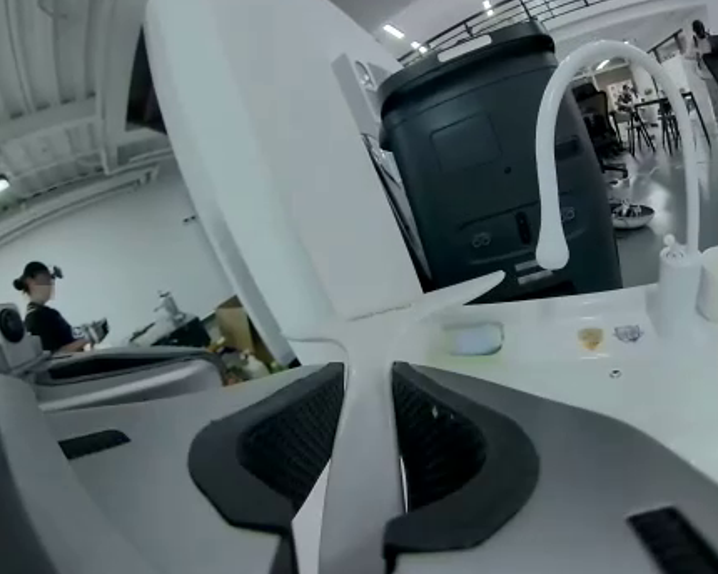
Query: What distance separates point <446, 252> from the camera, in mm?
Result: 676 mm
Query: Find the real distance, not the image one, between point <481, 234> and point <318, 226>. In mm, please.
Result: 458 mm
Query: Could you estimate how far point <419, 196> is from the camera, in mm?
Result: 642 mm
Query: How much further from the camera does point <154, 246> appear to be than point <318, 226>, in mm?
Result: 2680 mm
